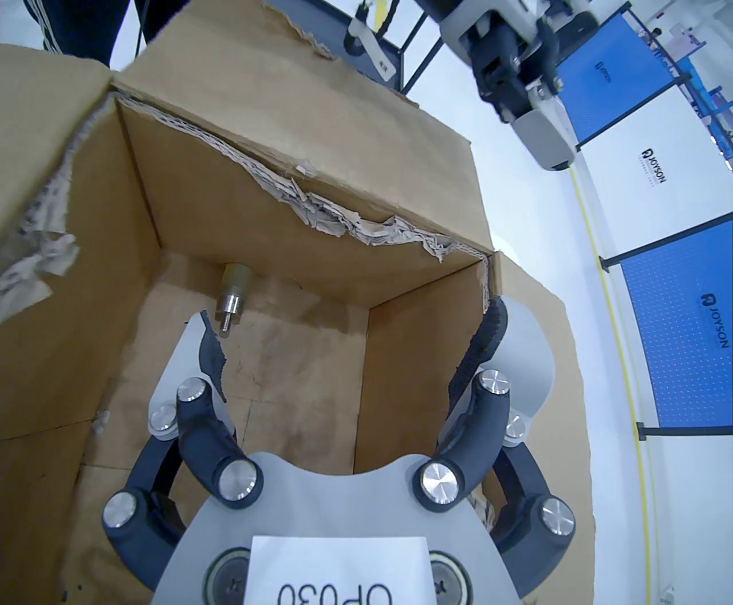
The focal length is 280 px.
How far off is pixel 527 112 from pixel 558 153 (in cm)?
3.4

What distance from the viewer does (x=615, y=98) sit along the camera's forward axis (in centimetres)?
235.5

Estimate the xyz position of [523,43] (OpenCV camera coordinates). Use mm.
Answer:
(136, -197, 191)

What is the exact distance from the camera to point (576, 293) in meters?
1.87

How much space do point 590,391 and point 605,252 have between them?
144.2 cm

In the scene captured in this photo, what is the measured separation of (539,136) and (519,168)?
242.3 cm

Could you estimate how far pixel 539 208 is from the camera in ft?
6.54

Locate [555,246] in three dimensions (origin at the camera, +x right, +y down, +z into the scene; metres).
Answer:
(1.526, -0.389, 1.928)

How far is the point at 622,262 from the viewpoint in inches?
85.27

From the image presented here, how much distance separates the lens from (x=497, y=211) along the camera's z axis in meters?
1.74

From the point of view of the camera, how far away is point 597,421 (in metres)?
1.57

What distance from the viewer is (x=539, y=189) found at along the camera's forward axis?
208.2cm

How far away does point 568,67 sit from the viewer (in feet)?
9.17

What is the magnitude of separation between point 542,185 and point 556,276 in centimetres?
85.4

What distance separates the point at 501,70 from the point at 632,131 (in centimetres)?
353.7

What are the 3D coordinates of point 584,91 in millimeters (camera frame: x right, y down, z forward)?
(2554, -2233, 2630)

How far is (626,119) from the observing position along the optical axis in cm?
226.1

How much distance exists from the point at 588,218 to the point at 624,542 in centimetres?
243.9
